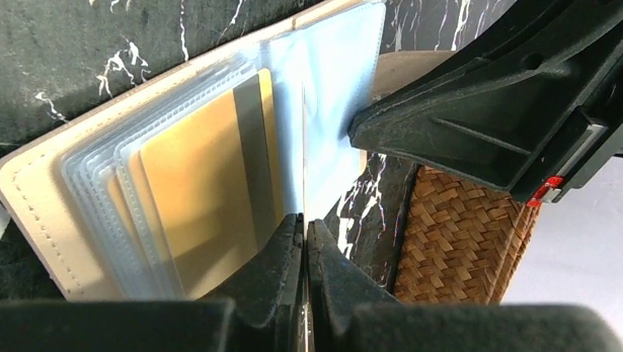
point (245,54) vs point (303,21) nearer camera: point (245,54)
sensor-to-point (300,151) distance (inches): 6.4
point (341,72) depth (from camera) (inches): 7.0
point (263,143) depth value (inches): 5.7
true distance point (300,151) to point (245,54) (inches): 1.6
